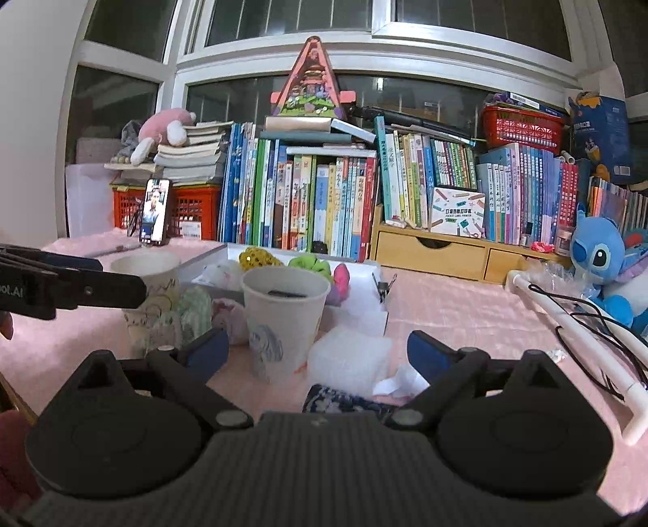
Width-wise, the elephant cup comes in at 0.06 m.
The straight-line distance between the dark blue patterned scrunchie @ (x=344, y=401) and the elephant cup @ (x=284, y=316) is 0.08 m.
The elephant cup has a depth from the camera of 0.22 m.
